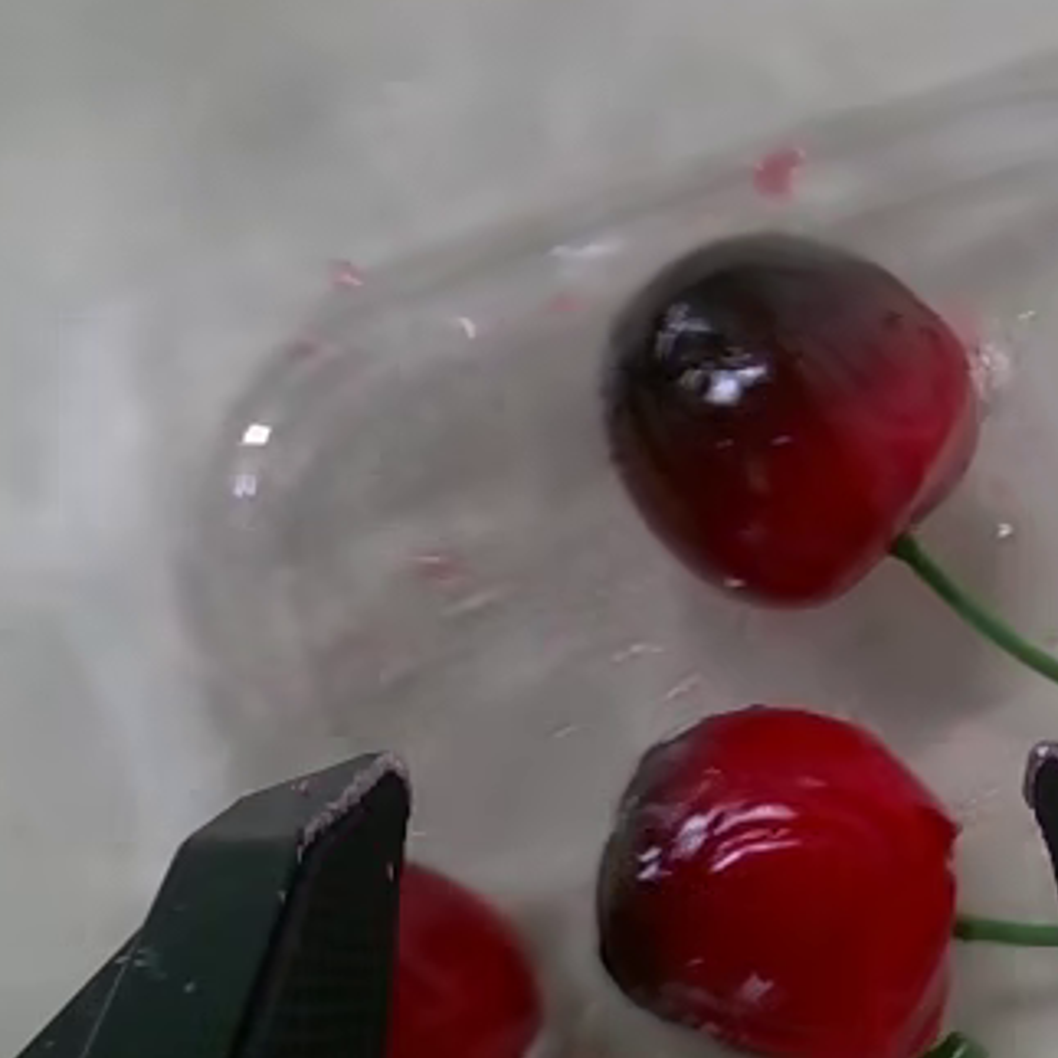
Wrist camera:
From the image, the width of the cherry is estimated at 2.9 cm.
